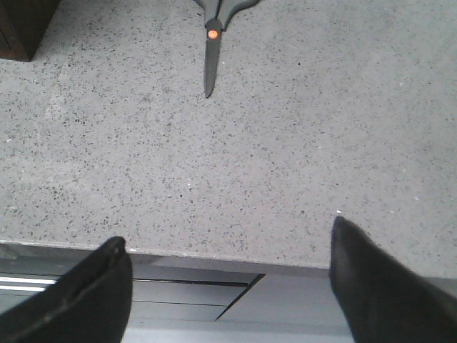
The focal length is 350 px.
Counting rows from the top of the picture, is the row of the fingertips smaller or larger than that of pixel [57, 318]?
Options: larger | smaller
smaller

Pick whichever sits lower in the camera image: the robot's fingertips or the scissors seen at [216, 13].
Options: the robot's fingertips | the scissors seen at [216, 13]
the robot's fingertips

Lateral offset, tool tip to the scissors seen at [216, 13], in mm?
left: 16mm

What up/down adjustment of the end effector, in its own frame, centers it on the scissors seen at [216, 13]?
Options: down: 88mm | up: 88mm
up: 88mm

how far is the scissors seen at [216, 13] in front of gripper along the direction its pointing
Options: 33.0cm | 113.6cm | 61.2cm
33.0cm

